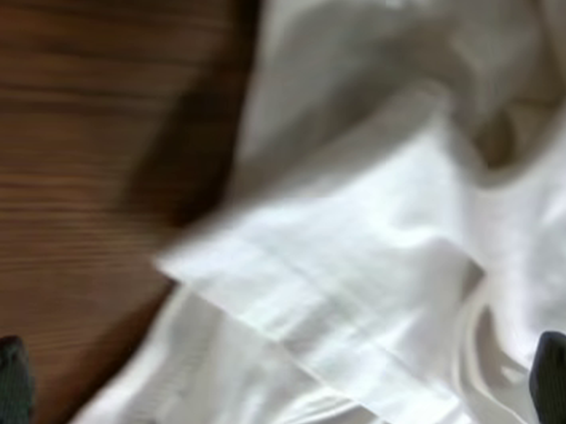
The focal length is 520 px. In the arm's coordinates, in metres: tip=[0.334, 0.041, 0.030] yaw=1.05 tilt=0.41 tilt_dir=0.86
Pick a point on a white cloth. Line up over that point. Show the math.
White cloth: at (501, 188)
Where the gripper would land: (216, 237)
Gap right in the picture ≈ 0.088 m
Gap up in the picture ≈ -0.003 m
Picture right, in the arm's axes = (cos(yaw), sin(yaw)) = (cos(1.05), sin(1.05)) = (0.498, 0.867)
Picture up, in the arm's axes = (-sin(yaw), cos(yaw)) = (-0.867, 0.498)
Move = gap right × picture right + gap up × picture up = 0.088 × (0.498, 0.867) + (-0.003) × (-0.867, 0.498) = (0.046, 0.075) m
Goal = tip + move = (0.334, 0.041) + (0.046, 0.075) = (0.380, 0.116) m
Distance to move = √(0.046² + 0.075²) = 0.088 m
Lined up to begin with (within 0.02 m)? 0.088 ≥ 0.02, so no
